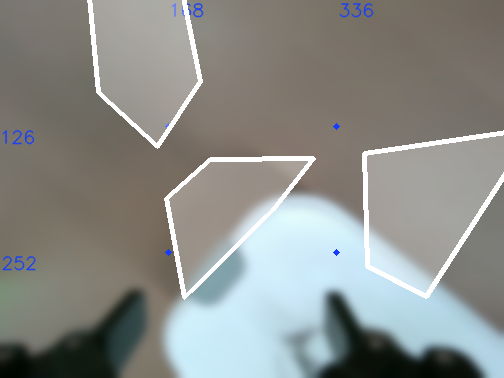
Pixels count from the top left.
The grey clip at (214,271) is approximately 1.4 inches in width.
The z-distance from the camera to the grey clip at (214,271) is 10.8 inches.
